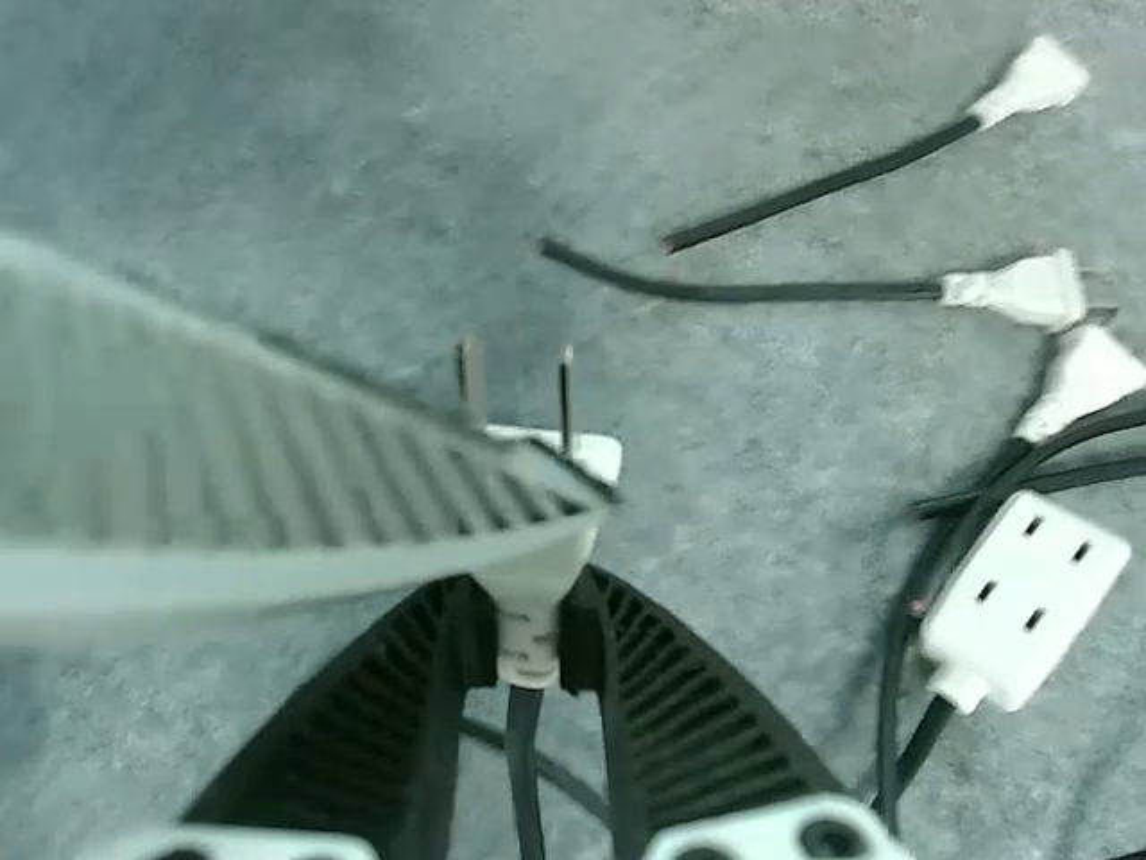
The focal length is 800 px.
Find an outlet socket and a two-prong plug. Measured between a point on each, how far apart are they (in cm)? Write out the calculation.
Outlet socket: at (1021, 599), depth ~ 19.9 cm
Two-prong plug: at (532, 642), depth ~ 12.0 cm
Difference in the image plane ~ 11.4 cm
Depth difference = 19.9 - 12.0 = 7.9 cm
Total distance = sqrt(difference in the image plane**2 + depth difference**2) = sqrt(11.4**2 + 7.9**2) = 13.9 cm
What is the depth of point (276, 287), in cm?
22.9
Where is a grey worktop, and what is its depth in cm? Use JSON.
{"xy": [271, 144], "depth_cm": 24.4}
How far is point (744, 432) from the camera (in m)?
0.23
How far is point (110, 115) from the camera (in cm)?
24.3
